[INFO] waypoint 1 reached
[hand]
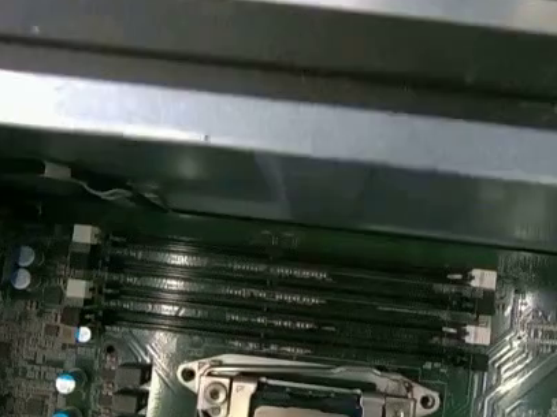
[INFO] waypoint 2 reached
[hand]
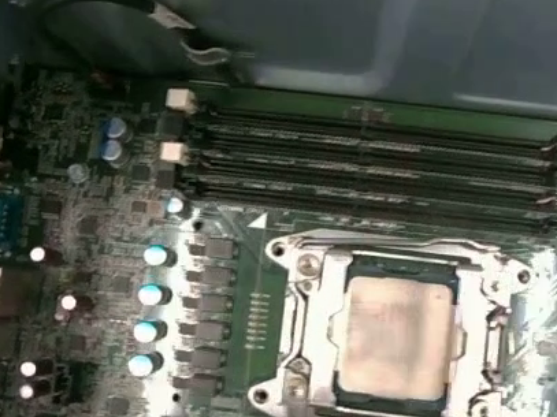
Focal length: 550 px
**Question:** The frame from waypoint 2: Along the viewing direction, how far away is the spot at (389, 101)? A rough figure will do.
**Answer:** 22 centimeters

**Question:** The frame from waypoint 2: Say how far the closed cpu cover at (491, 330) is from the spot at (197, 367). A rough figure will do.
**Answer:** 11 centimeters

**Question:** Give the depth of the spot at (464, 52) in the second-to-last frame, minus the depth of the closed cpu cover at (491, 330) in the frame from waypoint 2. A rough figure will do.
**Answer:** -12 centimeters

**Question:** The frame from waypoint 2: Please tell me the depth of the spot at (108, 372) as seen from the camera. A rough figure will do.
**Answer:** 21 centimeters

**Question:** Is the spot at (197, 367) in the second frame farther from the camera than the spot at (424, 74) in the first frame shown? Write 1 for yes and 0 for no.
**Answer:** 1

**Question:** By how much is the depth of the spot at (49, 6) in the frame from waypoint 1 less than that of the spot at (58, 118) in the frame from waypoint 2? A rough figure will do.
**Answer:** 15 centimeters

